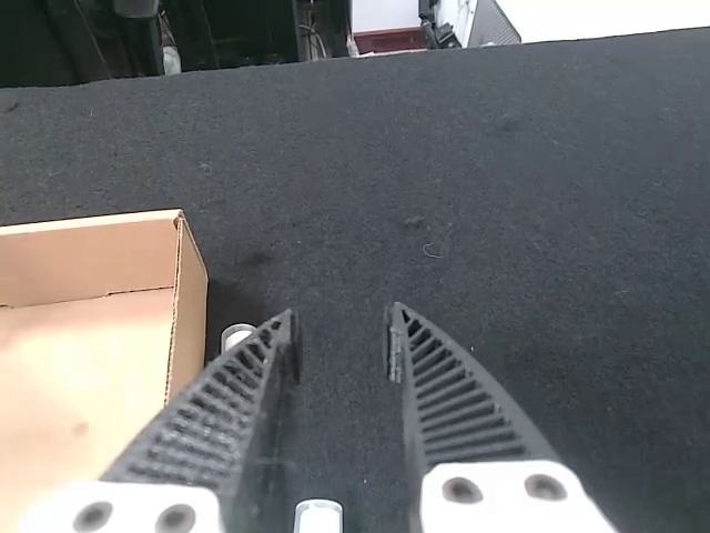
1. For this image, determine the depth of the surface at [372, 36]. (Unit: inches) Just the number.
69.8
2. In terms of distance from the camera, does the surface at [308, 156] exceed the surface at [435, 432]? (Y/N)
Y.
3. When you look at this photo, can you tell me which of the two, the surface at [263, 211] or the surface at [433, 431], is positioned farther away from the camera that took it?
surface at [263, 211]
4. What's the distance between the surface at [433, 431] and the surface at [274, 33] (inches)? Just the number.
60.4
